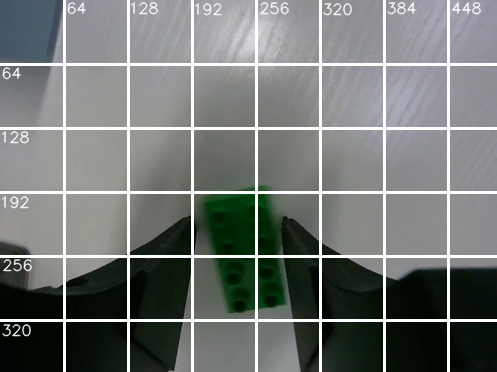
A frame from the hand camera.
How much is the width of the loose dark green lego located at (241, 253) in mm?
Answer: 30
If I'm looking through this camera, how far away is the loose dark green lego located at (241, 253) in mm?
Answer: 143
